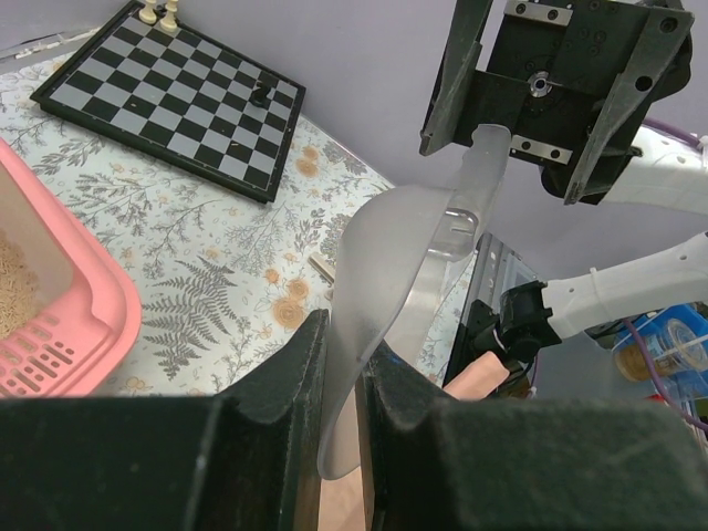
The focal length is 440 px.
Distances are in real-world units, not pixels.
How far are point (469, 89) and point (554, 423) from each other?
11.78 inches

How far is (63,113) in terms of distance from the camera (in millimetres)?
533

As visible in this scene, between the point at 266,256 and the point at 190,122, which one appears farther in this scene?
the point at 190,122

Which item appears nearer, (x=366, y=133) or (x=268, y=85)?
(x=268, y=85)

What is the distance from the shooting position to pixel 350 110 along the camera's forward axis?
0.805 metres

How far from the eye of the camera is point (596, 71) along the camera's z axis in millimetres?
264

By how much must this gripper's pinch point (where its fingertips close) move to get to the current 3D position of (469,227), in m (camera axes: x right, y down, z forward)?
(0.051, -0.035, 0.023)

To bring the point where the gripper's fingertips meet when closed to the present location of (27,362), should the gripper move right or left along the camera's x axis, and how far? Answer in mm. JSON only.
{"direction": "left", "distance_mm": 230}

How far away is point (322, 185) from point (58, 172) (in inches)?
14.51

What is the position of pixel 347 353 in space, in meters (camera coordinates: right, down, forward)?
(0.001, 0.021, 0.111)

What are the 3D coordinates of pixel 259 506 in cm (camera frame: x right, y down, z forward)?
(-1.1, 2.9, 5.3)

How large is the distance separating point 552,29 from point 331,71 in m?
0.560

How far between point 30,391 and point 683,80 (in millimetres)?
529

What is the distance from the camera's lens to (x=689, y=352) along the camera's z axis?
2.499ft

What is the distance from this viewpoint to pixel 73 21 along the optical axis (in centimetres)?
64.2

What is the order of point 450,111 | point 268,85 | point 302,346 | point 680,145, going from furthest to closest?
point 268,85
point 680,145
point 450,111
point 302,346

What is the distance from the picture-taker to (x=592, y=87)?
0.268m

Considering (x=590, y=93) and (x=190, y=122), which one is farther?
(x=190, y=122)

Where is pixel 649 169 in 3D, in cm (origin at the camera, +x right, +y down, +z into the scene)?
(26.4, -8.6, 37.1)

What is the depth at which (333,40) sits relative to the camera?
736 millimetres

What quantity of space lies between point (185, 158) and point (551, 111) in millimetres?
459

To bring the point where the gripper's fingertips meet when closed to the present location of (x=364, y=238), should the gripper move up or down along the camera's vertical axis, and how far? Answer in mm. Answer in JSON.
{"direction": "up", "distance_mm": 28}

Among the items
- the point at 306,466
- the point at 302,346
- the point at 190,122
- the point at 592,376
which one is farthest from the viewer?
the point at 592,376

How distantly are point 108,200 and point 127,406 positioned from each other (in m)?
0.557

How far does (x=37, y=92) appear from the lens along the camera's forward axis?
52.2 cm

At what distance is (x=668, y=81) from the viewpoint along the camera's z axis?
32.0 cm

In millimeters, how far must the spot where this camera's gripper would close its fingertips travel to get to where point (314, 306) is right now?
428
